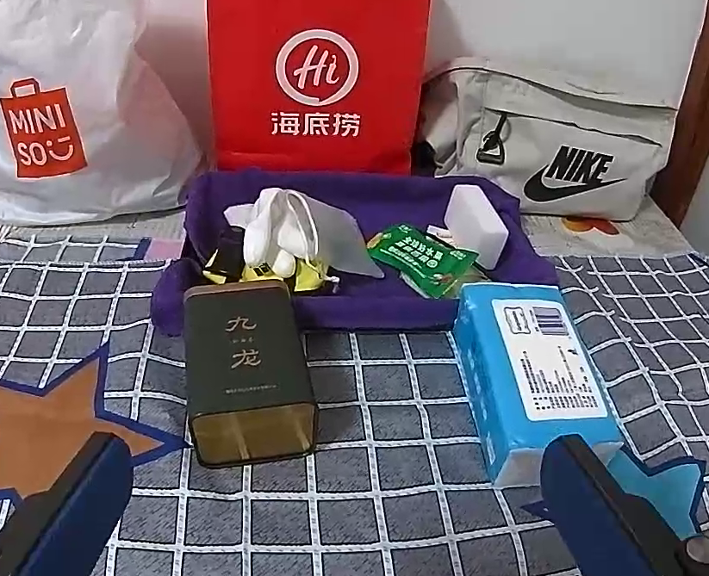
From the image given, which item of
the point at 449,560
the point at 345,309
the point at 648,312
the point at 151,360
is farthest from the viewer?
the point at 648,312

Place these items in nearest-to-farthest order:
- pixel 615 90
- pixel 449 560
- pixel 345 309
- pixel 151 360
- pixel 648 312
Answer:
pixel 449 560
pixel 151 360
pixel 345 309
pixel 648 312
pixel 615 90

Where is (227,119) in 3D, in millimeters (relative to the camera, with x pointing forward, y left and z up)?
(551, 138, 186)

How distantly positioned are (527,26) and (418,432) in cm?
55.8

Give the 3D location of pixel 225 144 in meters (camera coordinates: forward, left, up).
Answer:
(0.573, 0.145, 0.163)

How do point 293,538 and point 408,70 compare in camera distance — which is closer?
point 293,538

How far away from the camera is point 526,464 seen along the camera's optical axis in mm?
323

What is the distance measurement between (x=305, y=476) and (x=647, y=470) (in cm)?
26.6

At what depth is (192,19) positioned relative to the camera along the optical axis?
1.861 ft

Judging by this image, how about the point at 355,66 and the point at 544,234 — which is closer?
the point at 355,66

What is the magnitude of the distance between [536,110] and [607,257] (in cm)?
19.2

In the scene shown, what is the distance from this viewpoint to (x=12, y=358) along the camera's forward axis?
0.382 meters

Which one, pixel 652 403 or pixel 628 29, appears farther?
pixel 628 29

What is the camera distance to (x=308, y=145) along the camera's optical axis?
0.578 metres

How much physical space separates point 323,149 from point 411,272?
19.6 centimetres

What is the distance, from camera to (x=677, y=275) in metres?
0.573

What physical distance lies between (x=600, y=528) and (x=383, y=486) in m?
0.275

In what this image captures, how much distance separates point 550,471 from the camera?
10.9 centimetres

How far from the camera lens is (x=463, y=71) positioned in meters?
0.567

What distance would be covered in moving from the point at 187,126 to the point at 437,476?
1.468 feet

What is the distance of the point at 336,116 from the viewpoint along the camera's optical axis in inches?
21.90

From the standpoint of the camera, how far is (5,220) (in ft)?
1.676

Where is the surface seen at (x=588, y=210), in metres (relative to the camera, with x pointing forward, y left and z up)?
(0.637, -0.305, 0.101)
